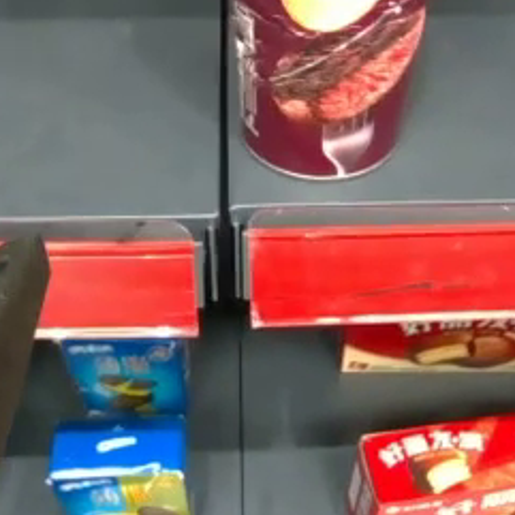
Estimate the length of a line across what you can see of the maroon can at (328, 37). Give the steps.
Physical size ≈ 6.4 cm
Edge pixels: (236, 37), (419, 37)
Size in pixels = 419 − 236 = 183 px
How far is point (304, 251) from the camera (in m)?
0.263
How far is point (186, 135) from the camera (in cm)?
29.8
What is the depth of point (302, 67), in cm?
23.8
